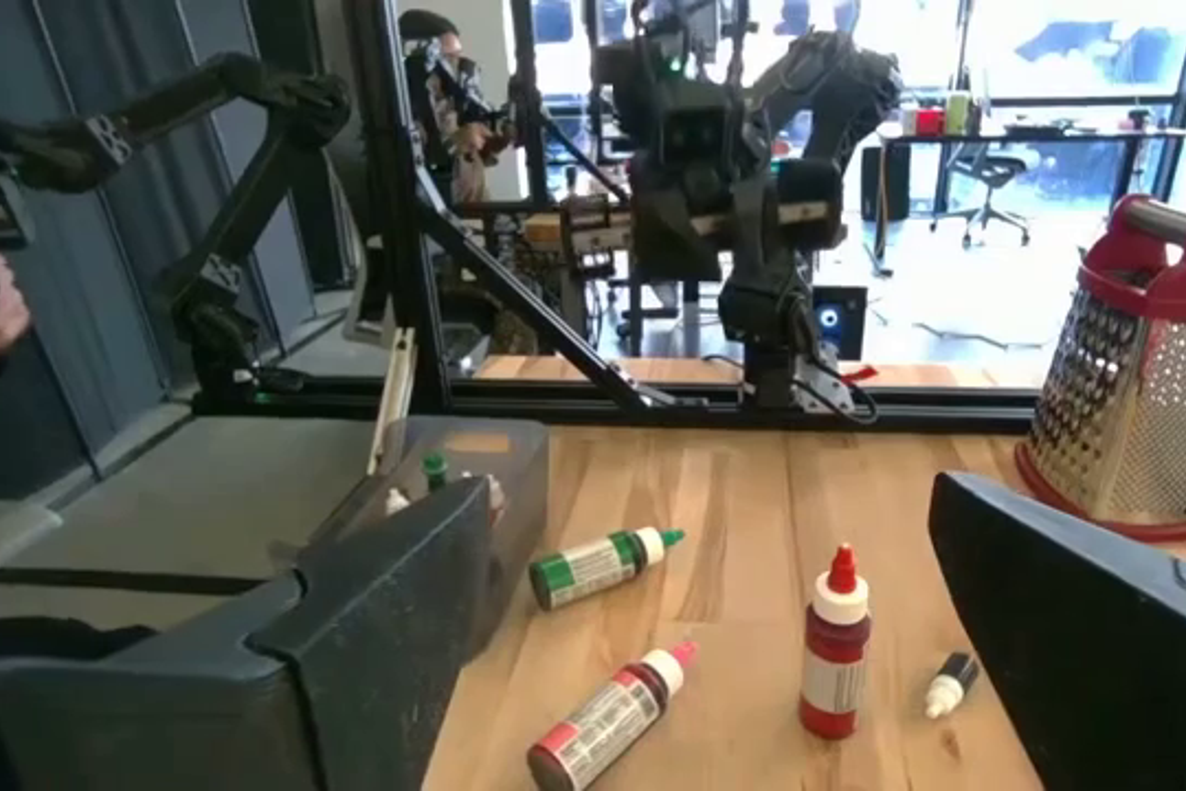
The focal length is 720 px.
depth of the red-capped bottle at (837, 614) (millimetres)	366
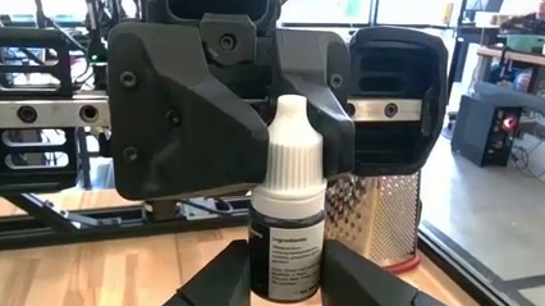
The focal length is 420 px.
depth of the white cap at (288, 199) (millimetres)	91
